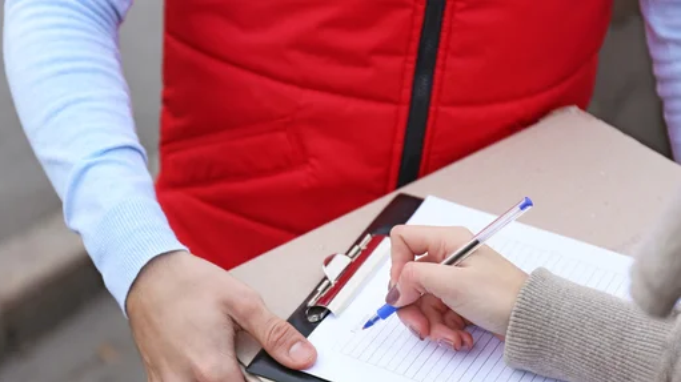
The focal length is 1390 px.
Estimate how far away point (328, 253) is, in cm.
97.9
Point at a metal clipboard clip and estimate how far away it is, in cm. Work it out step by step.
Position in the image: (347, 276)
Edges: (307, 320), (384, 234)
Apparent size = sqrt((384 - 307)**2 + (320 - 234)**2) = 115 px
Physical size ~ 7.9 cm
Distance from the camera = focal length * physical size / apparent size = 1390 * 7.9 / 115 = 95.5 cm
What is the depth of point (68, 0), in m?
1.00
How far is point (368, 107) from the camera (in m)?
1.05
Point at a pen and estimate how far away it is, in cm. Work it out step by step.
Position in the image: (465, 250)
Edges: (361, 328), (532, 201)
Apparent size = sqrt((532 - 361)**2 + (328 - 201)**2) = 213 px
Physical size ~ 13.7 cm
Distance from the camera = focal length * physical size / apparent size = 1390 * 13.7 / 213 = 89.4 cm
